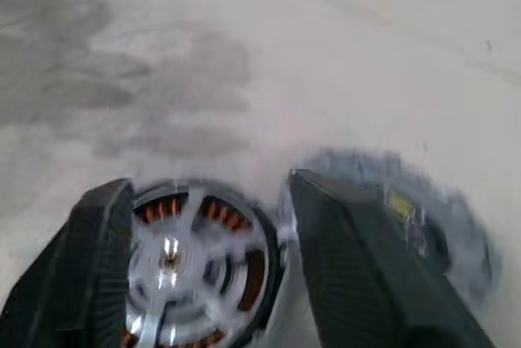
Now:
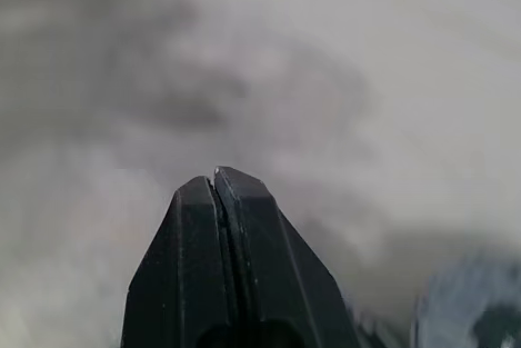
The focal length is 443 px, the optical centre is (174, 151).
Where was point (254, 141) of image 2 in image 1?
[166, 104]
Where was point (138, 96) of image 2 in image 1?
[75, 82]
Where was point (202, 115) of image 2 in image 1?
[126, 90]
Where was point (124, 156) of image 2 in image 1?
[68, 127]
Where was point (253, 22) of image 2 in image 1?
[164, 16]
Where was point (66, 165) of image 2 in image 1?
[22, 139]
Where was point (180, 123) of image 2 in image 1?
[109, 98]
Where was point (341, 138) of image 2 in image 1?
[229, 93]
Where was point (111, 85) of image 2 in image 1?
[52, 77]
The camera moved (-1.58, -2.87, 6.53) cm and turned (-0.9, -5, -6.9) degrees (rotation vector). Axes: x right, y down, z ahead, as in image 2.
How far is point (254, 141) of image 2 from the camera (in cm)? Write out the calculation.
In image 1: (166, 104)
Lens distortion: small
Without the rotation = (166, 104) rotated by (0.9, 5, 6.9) degrees = (211, 99)
Shift in x = 211 − 254 = -43 px
Pixels from centre = 211 − 174 = 37 px
Depth = (focal length × move right − pixels from centre × move ahead) / shift = (443 × (-1.58) − 37 × 6.53) / (-43) = (-699.94 − 241.61) / (-43) = -941.55 / (-43) = 21.9 cm
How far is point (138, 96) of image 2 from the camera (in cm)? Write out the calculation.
In image 1: (75, 82)
Lens distortion: small
Without the rotation = (75, 82) rotated by (0.9, 5, 6.9) degrees = (124, 67)
Shift in y = 67 − 96 = -29 px
Pixels from centre = 67 − 151 = -84 px
Depth = (focal length × move down − pixels from centre × move ahead) / shift = (443 × (-2.87) − (-84) × 6.53) / (-29) = (-1271.41 − (-548.52)) / (-29) = -722.89 / (-29) = 24.9 cm
